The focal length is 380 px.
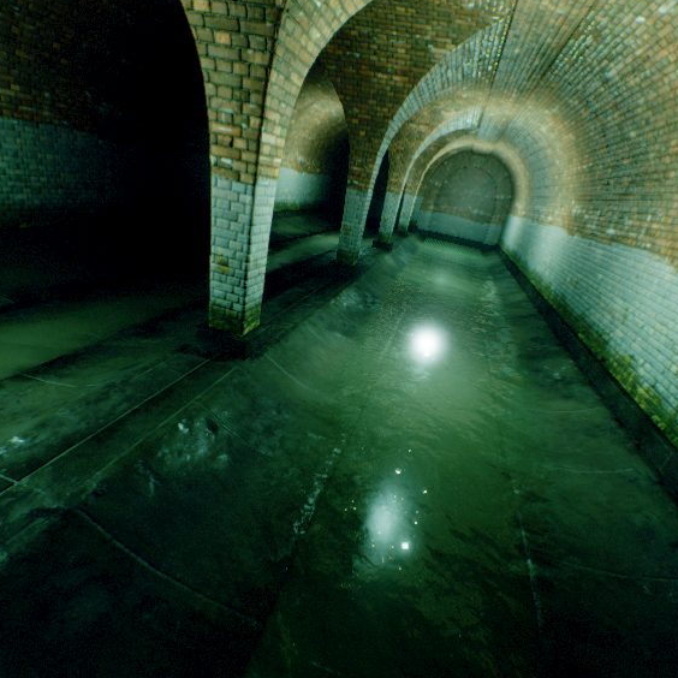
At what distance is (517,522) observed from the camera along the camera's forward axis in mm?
3269

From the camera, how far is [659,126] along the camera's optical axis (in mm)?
5159

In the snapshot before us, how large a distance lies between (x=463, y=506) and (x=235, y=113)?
13.4ft

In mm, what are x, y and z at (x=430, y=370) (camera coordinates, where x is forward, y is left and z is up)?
(6084, -1469, -514)

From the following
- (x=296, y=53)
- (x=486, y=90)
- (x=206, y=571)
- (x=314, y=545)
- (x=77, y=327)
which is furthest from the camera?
(x=486, y=90)

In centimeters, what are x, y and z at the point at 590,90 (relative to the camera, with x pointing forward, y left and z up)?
(646, -421, 413)

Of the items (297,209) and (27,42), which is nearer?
(27,42)

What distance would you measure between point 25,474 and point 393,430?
3.26 meters

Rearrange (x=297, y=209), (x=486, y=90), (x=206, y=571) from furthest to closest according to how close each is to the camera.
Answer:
(x=297, y=209) > (x=486, y=90) > (x=206, y=571)

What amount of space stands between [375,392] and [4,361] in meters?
4.29

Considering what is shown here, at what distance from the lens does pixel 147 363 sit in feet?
12.9

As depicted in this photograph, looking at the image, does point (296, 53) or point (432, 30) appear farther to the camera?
point (432, 30)

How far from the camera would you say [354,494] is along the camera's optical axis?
3.38 metres

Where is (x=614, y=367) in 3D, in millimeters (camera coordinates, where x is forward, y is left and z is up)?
(5298, -3872, -401)

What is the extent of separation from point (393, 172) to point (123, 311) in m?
9.59

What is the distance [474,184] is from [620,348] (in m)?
18.2

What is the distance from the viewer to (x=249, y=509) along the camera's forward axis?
2857 millimetres

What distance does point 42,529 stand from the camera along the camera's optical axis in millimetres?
2114

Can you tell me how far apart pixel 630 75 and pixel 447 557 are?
6.52 m

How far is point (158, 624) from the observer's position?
80.7 inches

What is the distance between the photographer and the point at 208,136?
10.6 metres

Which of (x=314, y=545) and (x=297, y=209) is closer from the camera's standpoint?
(x=314, y=545)

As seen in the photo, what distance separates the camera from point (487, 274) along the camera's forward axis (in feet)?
47.7
